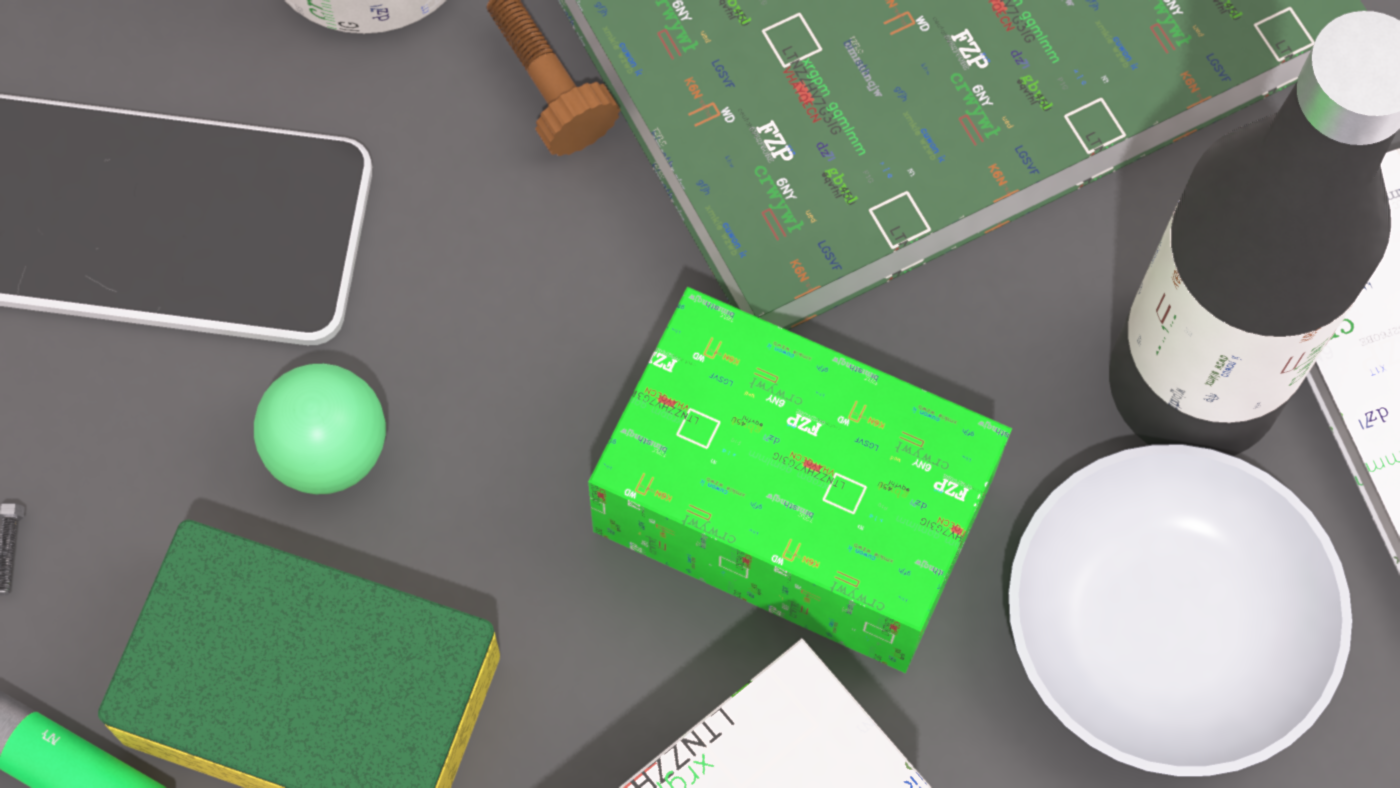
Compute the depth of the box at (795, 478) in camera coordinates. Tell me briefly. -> Looks like 79.9 cm.
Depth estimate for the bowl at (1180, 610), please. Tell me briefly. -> I'd estimate 83.9 cm.
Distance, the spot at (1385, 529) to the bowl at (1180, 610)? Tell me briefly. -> approx 7.6 cm
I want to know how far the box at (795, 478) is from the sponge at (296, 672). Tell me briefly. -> I'd say 16.7 cm.
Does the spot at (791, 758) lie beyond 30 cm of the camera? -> yep
